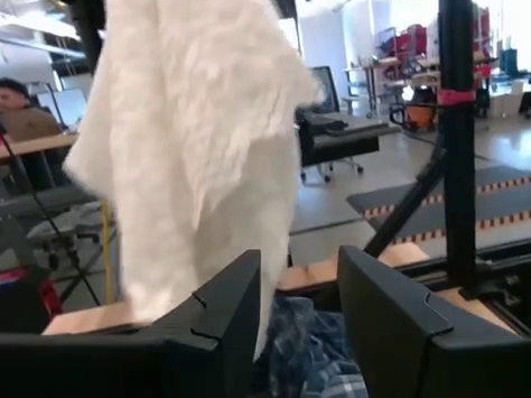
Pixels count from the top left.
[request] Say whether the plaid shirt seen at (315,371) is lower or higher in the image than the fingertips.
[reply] lower
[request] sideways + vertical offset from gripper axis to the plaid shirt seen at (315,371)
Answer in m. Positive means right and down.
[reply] 0.031, 0.215
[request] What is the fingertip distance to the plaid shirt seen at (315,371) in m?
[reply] 0.277
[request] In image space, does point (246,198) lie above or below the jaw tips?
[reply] above
